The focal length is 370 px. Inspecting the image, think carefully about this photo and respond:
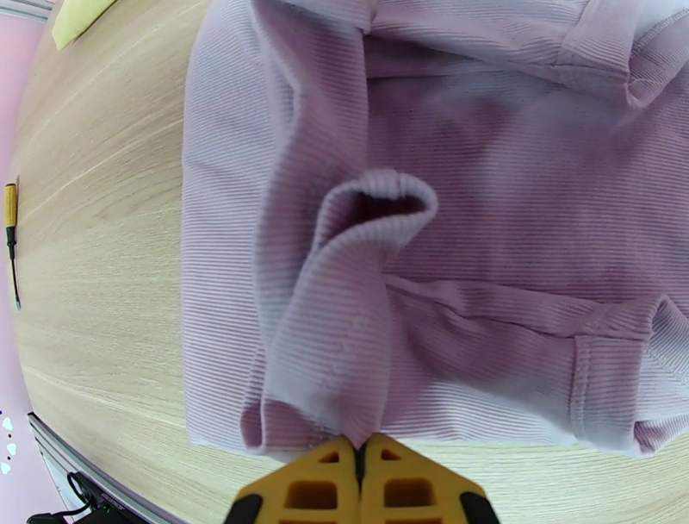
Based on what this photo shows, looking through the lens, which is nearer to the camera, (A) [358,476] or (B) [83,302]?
(A) [358,476]

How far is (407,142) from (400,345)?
75 millimetres

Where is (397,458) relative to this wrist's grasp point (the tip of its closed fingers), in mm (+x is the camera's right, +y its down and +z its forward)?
(7, -6, -14)

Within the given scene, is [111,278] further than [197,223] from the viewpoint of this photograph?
Yes

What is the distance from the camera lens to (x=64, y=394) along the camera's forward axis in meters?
0.26

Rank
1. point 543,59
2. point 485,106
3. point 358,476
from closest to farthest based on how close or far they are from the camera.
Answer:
point 358,476
point 543,59
point 485,106

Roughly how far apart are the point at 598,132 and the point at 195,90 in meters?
0.17

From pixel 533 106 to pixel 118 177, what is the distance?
0.24 metres

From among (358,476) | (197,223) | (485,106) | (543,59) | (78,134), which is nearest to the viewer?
(358,476)

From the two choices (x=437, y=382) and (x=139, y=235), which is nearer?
(x=437, y=382)

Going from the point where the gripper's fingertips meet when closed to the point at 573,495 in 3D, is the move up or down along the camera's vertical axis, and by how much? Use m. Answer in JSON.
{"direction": "down", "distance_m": 0.056}

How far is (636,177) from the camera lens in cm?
10.3

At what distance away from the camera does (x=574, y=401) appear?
9.9 centimetres

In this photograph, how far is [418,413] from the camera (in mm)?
126

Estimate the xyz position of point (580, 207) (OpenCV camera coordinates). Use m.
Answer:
(0.082, -0.024, 0.113)

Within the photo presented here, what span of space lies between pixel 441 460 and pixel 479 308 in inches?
2.80

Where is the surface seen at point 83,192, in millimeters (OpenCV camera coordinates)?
(-210, -61, 209)

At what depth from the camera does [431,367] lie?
0.410 ft

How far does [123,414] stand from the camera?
0.698 ft

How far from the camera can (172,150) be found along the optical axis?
6.80 inches

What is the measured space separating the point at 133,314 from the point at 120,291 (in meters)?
0.02

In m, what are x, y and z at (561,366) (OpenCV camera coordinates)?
(0.068, 0.032, 0.103)

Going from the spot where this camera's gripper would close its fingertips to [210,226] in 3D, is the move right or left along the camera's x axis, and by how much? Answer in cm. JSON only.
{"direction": "left", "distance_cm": 6.3}

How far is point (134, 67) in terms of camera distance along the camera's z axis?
18.5cm

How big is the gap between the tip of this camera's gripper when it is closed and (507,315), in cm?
6.7

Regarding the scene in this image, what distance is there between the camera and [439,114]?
127 millimetres

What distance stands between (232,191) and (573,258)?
132 millimetres
